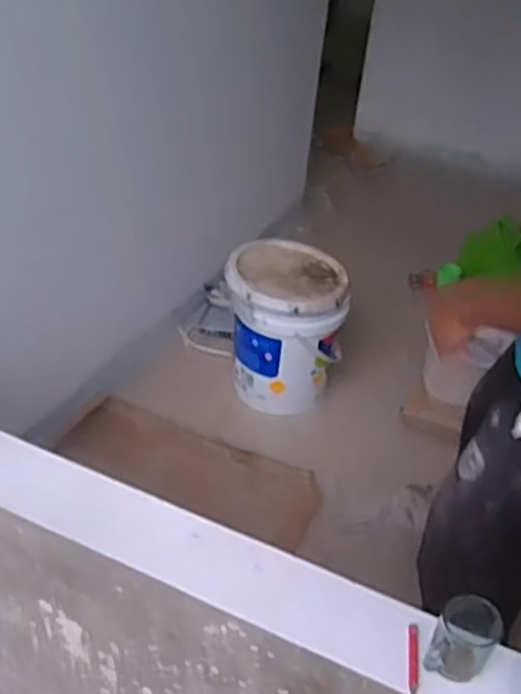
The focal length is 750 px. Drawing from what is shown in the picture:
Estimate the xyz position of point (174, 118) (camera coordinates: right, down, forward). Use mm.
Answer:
(-224, -590, 2014)

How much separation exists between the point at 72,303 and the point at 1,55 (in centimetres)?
56.6

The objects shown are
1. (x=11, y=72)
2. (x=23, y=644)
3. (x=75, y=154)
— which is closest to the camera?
(x=23, y=644)

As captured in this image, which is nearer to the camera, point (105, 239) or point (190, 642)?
point (190, 642)

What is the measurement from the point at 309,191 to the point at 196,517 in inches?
79.86

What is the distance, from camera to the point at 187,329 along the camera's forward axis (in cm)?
215.8

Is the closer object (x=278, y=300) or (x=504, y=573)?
(x=504, y=573)

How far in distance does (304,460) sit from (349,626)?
1.118m

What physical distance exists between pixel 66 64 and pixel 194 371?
858mm

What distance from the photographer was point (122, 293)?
200.5 cm

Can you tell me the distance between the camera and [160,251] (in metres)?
2.078

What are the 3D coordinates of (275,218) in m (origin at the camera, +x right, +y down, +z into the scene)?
(0.046, -0.392, 2.364)

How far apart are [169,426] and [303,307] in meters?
0.424

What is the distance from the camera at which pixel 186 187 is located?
210.7cm

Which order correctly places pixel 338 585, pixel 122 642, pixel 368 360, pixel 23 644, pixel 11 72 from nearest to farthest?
pixel 338 585 → pixel 122 642 → pixel 23 644 → pixel 11 72 → pixel 368 360

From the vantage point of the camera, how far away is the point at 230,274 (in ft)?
5.847

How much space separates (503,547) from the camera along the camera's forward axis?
3.471 feet

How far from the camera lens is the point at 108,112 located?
1.868 m

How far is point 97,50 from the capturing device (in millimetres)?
1797

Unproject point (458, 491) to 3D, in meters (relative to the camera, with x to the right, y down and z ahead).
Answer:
(0.304, 0.223, 1.127)

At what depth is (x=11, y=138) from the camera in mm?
1706

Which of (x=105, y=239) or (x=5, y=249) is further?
(x=105, y=239)

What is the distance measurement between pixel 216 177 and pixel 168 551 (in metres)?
1.421
